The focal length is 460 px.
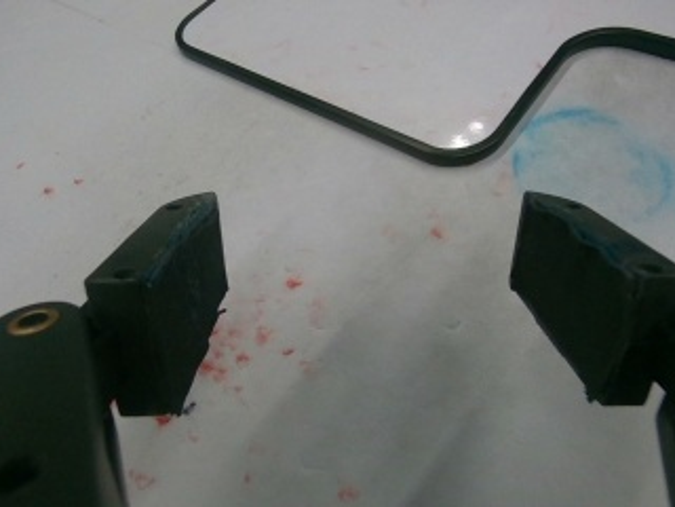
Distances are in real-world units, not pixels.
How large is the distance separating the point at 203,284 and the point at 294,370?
40 mm

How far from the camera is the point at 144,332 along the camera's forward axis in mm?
76

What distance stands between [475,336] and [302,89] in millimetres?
114

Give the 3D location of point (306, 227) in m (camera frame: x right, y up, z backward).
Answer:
(-0.010, 0.008, -0.148)

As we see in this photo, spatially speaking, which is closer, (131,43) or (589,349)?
(589,349)

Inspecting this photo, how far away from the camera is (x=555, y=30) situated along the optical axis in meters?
0.169

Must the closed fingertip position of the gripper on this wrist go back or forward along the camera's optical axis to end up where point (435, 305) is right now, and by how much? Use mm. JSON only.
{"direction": "forward", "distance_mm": 19}

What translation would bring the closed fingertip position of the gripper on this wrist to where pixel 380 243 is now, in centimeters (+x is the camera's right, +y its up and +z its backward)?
(0.6, -0.2, -3.2)

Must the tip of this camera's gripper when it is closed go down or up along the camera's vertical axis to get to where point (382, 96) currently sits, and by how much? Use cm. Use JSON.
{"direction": "up", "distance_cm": 5.3}

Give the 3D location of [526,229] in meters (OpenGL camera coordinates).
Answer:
(0.042, 0.005, -0.100)

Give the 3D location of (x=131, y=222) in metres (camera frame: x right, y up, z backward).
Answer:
(-0.072, 0.011, -0.161)

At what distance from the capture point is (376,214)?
0.146 meters

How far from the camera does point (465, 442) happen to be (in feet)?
0.355

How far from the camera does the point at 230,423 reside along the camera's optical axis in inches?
4.73

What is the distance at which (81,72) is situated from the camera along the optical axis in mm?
215

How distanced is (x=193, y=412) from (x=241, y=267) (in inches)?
1.76

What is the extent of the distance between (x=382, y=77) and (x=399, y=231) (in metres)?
0.068

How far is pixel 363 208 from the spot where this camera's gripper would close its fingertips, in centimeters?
4.1

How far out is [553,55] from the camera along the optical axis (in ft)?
0.533

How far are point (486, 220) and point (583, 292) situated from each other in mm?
57

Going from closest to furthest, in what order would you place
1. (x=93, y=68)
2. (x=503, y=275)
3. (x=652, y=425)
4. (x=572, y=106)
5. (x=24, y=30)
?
(x=652, y=425) → (x=503, y=275) → (x=572, y=106) → (x=93, y=68) → (x=24, y=30)

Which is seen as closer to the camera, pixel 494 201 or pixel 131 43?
pixel 494 201

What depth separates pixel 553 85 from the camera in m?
0.160

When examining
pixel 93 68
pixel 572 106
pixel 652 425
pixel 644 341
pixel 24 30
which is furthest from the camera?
pixel 24 30

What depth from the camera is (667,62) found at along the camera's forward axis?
15.7 cm

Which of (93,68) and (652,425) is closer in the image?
(652,425)

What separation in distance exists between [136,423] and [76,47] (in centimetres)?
19.6
